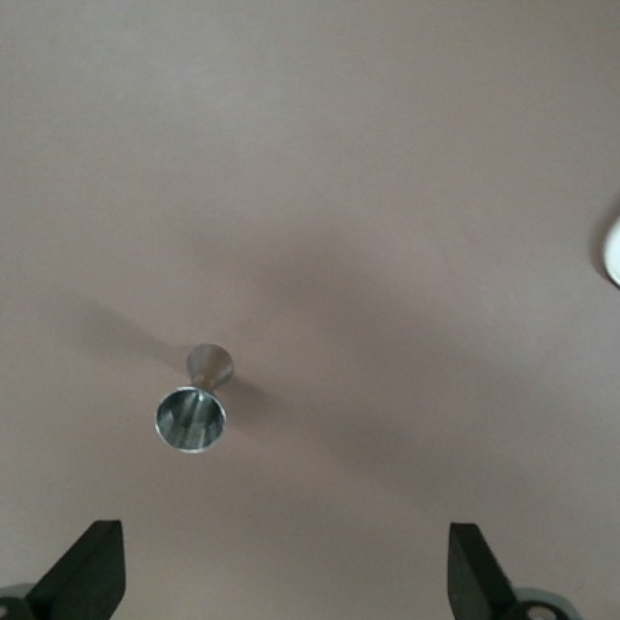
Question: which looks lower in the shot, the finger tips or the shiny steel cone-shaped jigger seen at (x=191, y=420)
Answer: the finger tips

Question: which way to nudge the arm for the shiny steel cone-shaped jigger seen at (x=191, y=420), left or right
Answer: left

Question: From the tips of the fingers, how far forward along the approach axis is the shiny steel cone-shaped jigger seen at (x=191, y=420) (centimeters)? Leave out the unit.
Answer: 22.7

